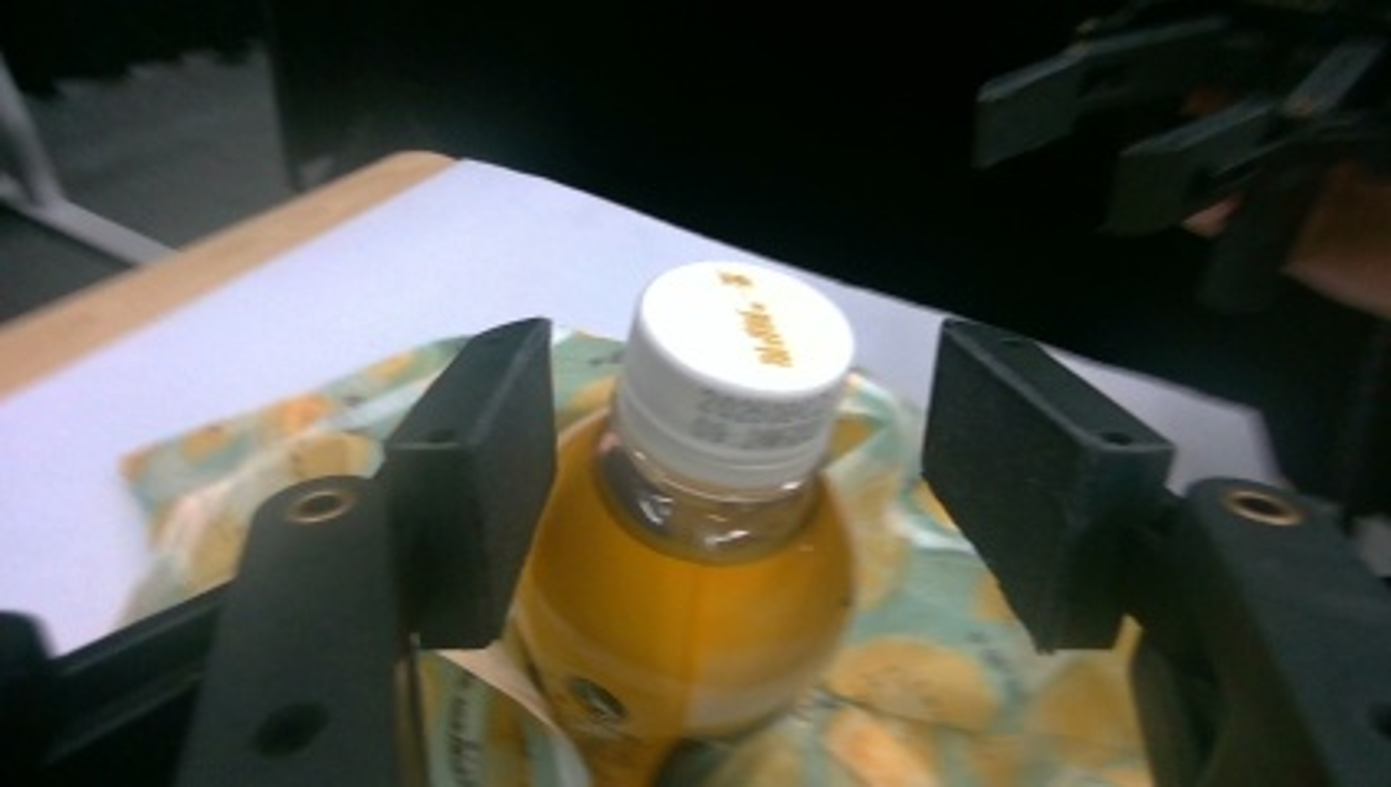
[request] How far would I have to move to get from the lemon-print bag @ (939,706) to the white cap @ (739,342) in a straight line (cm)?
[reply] around 15.5 cm
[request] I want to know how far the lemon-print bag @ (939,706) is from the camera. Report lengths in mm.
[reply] around 199 mm
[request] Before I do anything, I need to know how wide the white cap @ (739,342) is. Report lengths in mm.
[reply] around 28 mm
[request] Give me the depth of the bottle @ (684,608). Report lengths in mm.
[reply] around 102 mm
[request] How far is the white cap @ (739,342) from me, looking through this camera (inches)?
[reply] around 3.6 in
